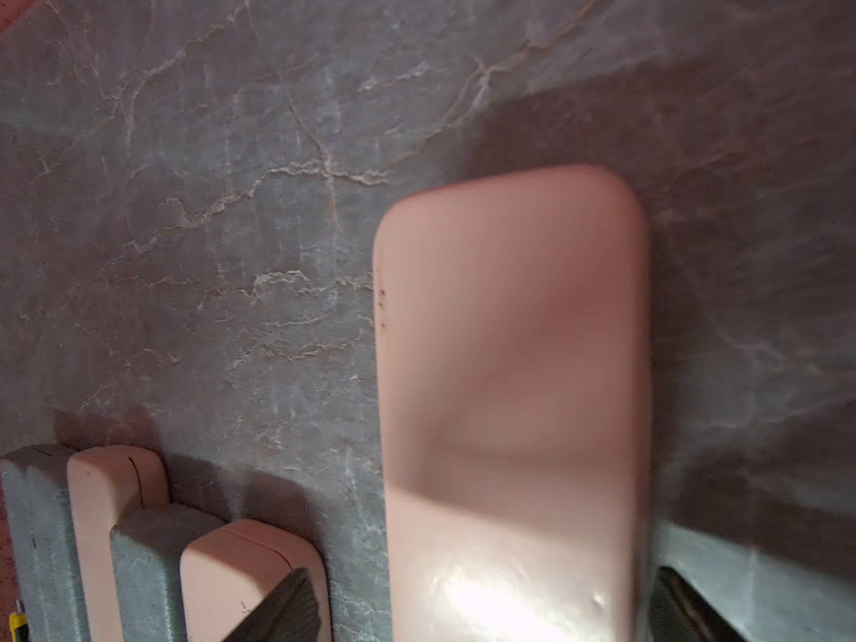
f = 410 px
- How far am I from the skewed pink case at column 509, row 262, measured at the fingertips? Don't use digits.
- seven centimetres
